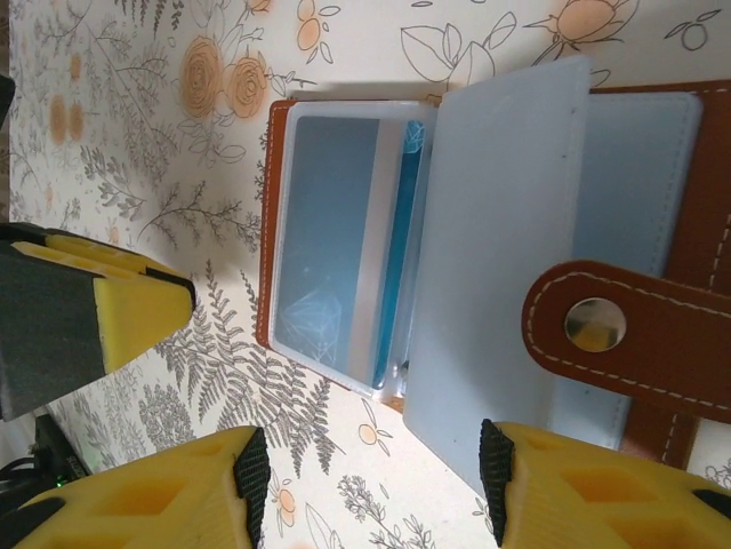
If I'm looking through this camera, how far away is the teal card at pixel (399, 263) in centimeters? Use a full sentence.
The z-distance from the camera to the teal card at pixel (399, 263) is 13.9 cm.

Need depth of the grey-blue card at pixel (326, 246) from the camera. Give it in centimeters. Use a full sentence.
The distance from the camera to the grey-blue card at pixel (326, 246) is 15.6 cm.

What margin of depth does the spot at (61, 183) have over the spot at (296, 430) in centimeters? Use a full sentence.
The camera's distance to the spot at (61, 183) is greater than its distance to the spot at (296, 430) by 16.9 cm.

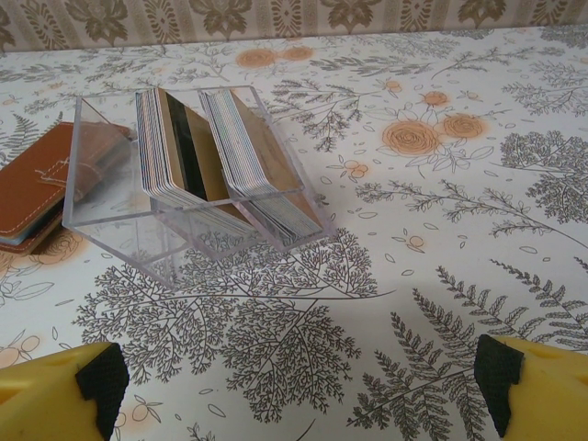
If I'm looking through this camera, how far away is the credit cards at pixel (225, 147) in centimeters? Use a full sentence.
The z-distance from the camera to the credit cards at pixel (225, 147) is 17.6 cm.

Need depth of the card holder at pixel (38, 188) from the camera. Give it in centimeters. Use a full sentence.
The distance from the camera to the card holder at pixel (38, 188) is 21.3 cm.

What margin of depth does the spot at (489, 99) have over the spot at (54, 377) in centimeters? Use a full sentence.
The camera's distance to the spot at (489, 99) is greater than its distance to the spot at (54, 377) by 21.2 cm.

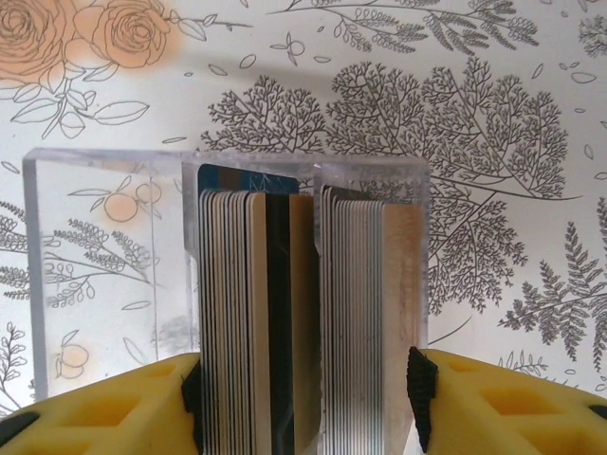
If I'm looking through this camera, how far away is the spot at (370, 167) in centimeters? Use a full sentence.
The z-distance from the camera to the spot at (370, 167) is 15.1 cm.

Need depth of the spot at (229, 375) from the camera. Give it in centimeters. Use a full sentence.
The distance from the camera to the spot at (229, 375) is 7.8 cm.

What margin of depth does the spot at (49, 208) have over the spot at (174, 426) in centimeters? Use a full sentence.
The camera's distance to the spot at (49, 208) is greater than its distance to the spot at (174, 426) by 7.1 cm.

